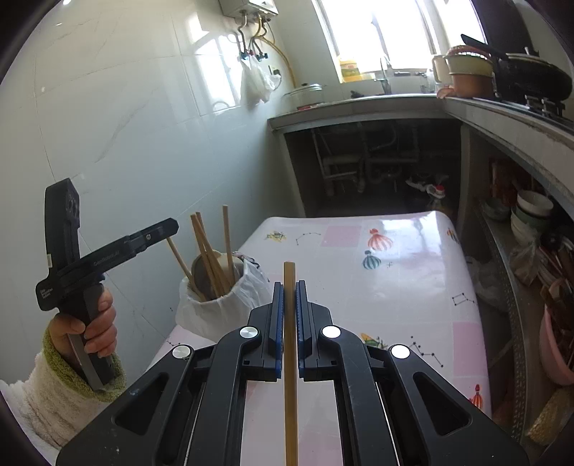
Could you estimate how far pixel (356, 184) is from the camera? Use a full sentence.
The depth of pixel (356, 184) is 1608 millimeters.
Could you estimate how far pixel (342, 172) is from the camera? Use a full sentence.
The depth of pixel (342, 172) is 1645 millimeters.
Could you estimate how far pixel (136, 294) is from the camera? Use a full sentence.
The depth of pixel (136, 294) is 537 millimeters.
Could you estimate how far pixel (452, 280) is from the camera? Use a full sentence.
The depth of pixel (452, 280) is 336 millimeters.
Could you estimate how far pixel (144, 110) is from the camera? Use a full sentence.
The depth of pixel (144, 110) is 504 millimeters.
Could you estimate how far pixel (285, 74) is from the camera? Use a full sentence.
The depth of pixel (285, 74) is 1240 millimeters.
